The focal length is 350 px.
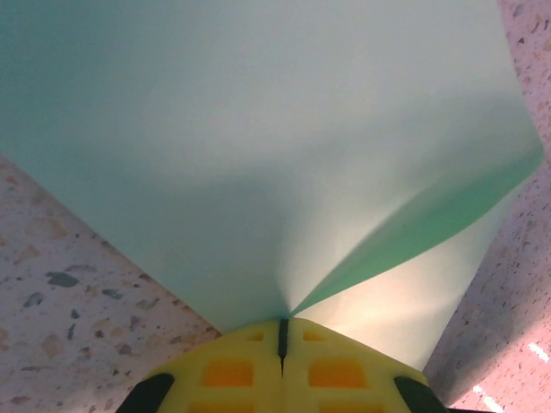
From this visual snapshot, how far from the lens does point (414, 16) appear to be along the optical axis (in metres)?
0.076

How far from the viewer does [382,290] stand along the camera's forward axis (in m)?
0.105

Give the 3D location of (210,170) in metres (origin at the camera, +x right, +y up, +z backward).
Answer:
(-0.013, 0.007, -0.069)

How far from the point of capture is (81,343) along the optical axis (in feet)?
0.231

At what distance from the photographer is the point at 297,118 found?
0.238 ft

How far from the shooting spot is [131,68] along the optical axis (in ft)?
0.187

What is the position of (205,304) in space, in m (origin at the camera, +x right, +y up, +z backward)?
(-0.016, -0.022, -0.080)

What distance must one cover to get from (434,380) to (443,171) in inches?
3.69

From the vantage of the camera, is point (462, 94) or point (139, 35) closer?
point (139, 35)

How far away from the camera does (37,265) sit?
2.42 inches

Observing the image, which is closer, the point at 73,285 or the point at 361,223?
the point at 73,285

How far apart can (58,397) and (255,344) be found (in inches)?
1.68

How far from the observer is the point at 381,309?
0.108m

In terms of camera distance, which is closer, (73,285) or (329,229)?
(73,285)

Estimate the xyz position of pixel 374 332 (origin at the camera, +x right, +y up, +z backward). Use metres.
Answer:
(0.032, -0.040, -0.110)

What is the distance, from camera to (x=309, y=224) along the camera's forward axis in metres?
0.084

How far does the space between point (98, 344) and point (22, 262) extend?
0.023m

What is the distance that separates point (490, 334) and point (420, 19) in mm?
135

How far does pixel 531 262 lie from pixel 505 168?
0.185 feet

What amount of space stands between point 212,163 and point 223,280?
28 mm

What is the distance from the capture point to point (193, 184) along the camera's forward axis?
0.068 m
